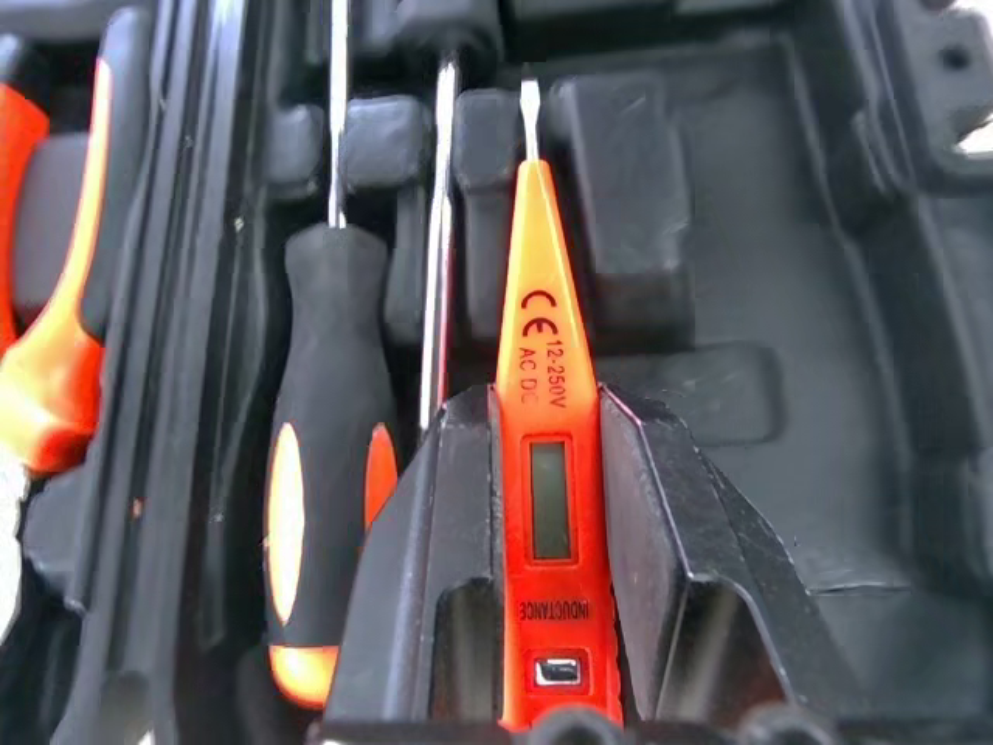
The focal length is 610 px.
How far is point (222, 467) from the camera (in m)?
0.108
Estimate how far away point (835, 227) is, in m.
0.121
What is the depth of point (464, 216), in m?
0.119
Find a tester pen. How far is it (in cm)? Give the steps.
Position in the image: (540, 450)
Edges: (500, 405), (598, 403)
Size in pixels = √((598 − 500)² + (405 − 403)²) = 98 px
True size ≈ 1.5 cm
Distance from the camera = focal length × true size ÷ size in pixels = 610 × 1.5 ÷ 98 = 9.3 cm
